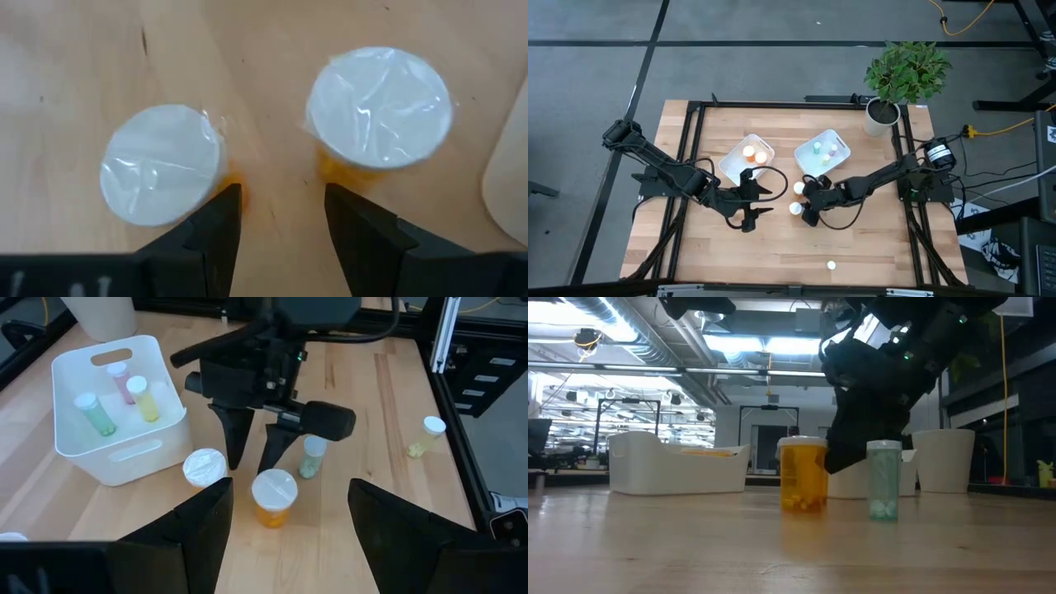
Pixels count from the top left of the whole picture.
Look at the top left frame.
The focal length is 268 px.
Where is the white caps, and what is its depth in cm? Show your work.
Pixel: (380, 107)
Edges: (307, 108), (451, 108)
Apparent span = 451 - 307 = 144 px
Real span ≈ 4.5 cm
Distance = focal length × real span / apparent span = 268 × 4.5 / 144 = 8.4 cm
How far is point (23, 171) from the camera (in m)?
0.182
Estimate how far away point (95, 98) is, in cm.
19.4
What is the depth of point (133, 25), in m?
0.212
